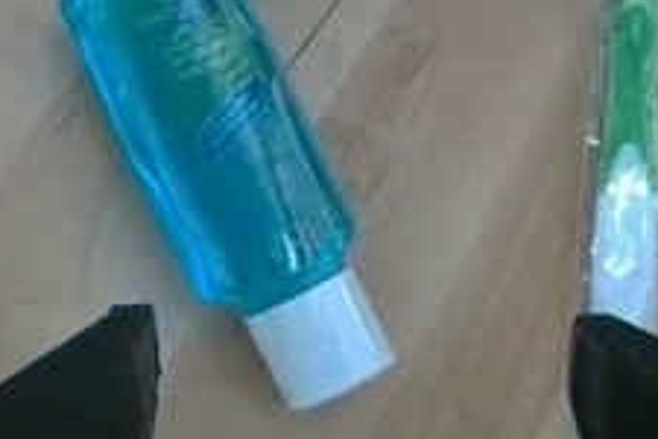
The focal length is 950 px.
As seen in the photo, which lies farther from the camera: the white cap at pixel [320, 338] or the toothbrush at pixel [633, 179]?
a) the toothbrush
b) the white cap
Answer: a) the toothbrush
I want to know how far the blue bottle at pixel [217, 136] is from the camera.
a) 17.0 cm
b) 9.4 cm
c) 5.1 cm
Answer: a) 17.0 cm
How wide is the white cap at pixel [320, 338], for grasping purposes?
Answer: 2.1 cm
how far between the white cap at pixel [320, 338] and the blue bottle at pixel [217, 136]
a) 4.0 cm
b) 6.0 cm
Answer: a) 4.0 cm
